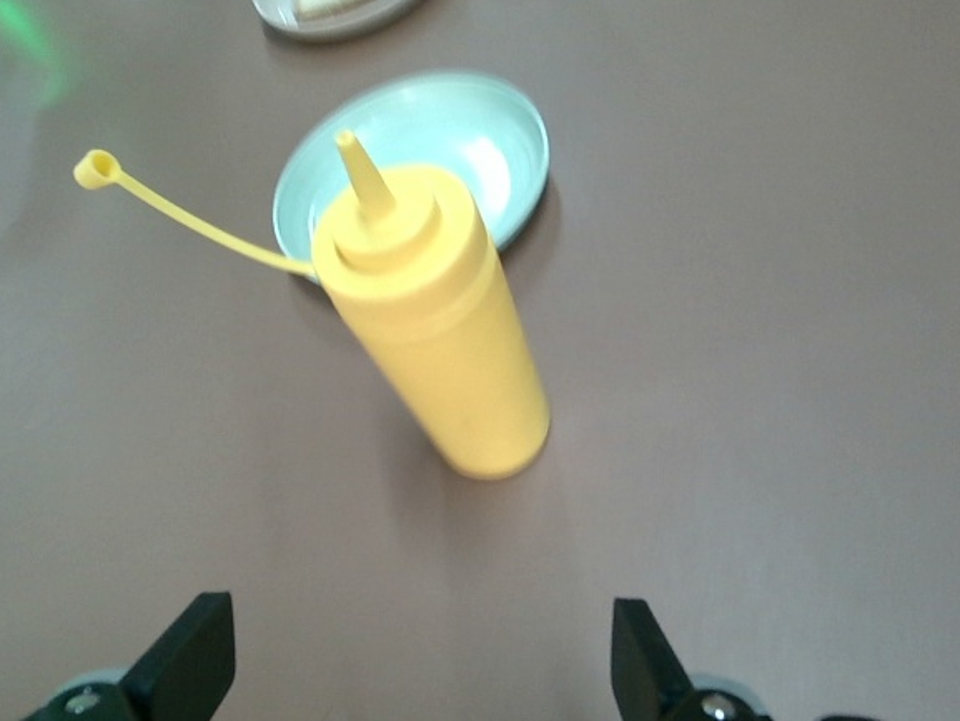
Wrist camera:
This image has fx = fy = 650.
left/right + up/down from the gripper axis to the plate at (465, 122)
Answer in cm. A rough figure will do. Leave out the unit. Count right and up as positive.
[1, 21]
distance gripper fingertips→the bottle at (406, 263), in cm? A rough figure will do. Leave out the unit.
11
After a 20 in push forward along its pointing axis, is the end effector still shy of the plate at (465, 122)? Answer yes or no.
No
